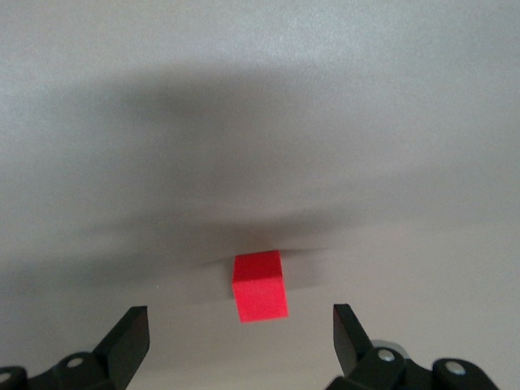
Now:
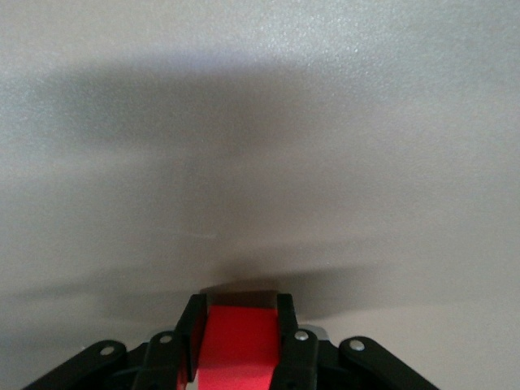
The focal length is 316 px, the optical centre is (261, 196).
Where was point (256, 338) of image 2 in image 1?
[279, 268]
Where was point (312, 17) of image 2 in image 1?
[311, 72]
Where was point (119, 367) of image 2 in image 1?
on the gripper
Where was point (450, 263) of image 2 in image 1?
[403, 222]
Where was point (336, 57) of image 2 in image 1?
[326, 94]
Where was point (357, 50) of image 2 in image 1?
[338, 90]
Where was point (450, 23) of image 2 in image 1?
[393, 74]
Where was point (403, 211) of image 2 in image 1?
[370, 188]
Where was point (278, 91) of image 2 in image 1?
[290, 115]
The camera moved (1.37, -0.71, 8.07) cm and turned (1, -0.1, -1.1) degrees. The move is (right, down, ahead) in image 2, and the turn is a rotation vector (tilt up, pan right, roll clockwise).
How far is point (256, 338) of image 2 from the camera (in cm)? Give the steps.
Same point in image 1: (279, 268)
Lens distortion: small
With the camera's turn undone = (279, 268) rotated by (-1, 0.1, 1.1) degrees = (278, 274)
Disparity in y = 274 − 338 = -64 px
Pixels from centre = 274 − 196 = 78 px
Depth = (focal length × move down − pixels from centre × move ahead) / disparity = (316 × (-0.71) − 78 × 8.07) / (-64) = (-224.36 − 629.46) / (-64) = -853.82 / (-64) = 13.3 cm
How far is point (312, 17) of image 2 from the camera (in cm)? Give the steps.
Same point in image 1: (311, 72)
Lens distortion: small
With the camera's turn undone = (311, 72) rotated by (-1, 0.1, 1.1) degrees = (314, 79)
Disparity in y = 79 − 17 = 62 px
Pixels from centre = 79 − 196 = -117 px
Depth = (focal length × move down − pixels from centre × move ahead) / disparity = (316 × (-0.71) − (-117) × 8.07) / 62 = (-224.36 − (-944.19)) / 62 = 719.83 / 62 = 11.6 cm
